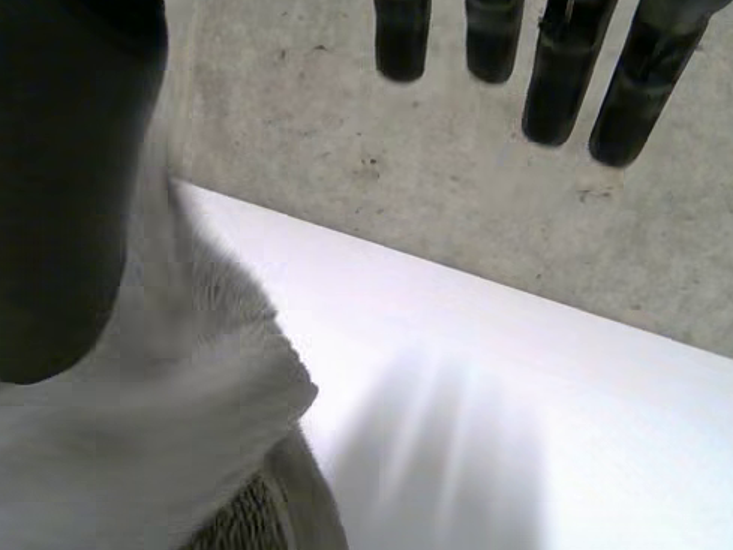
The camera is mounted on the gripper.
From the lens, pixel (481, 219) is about 56.9 cm away.
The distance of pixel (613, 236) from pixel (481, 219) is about 12.2 cm.
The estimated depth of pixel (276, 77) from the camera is 58.1 cm.
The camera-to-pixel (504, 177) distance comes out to 55.2 cm.
